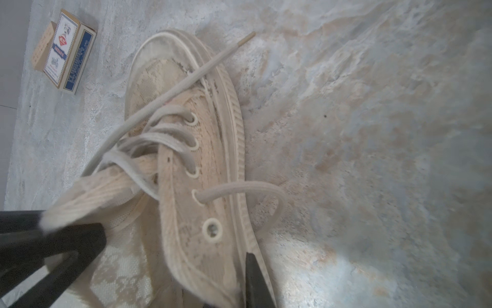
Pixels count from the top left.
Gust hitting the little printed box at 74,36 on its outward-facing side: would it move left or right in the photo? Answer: Right
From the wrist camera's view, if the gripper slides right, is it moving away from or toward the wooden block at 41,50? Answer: Away from
